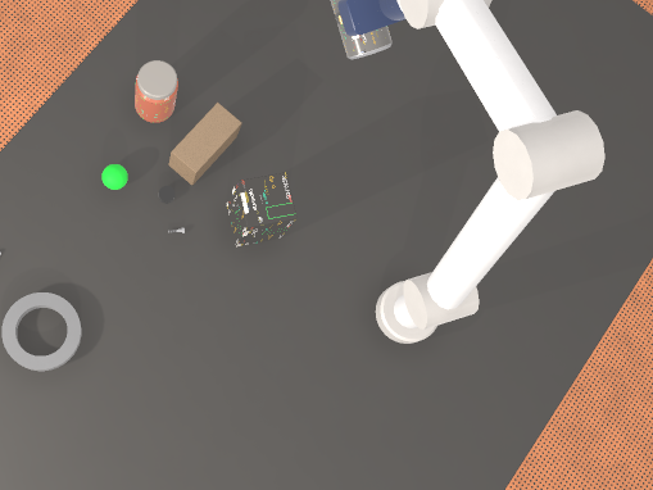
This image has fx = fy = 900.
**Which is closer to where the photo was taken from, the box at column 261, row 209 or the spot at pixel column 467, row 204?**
the box at column 261, row 209

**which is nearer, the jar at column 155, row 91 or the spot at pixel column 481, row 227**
the spot at pixel column 481, row 227

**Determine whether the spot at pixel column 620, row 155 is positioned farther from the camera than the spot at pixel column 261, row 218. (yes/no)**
yes

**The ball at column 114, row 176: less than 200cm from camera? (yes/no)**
yes

